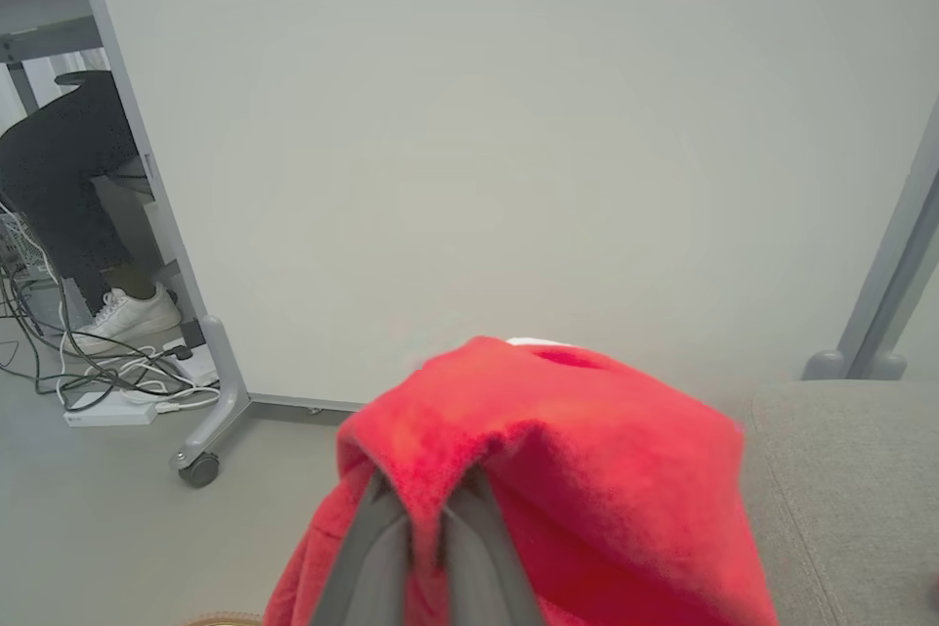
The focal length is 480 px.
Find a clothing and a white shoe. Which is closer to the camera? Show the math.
Clothing: at (67, 144), depth ≈ 116.1 cm
White shoe: at (133, 318), depth ≈ 137.5 cm
Compare the depths: 116.1 < 137.5
Closer: clothing
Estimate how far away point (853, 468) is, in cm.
31.1
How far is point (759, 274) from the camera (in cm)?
60.5
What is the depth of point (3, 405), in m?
1.140
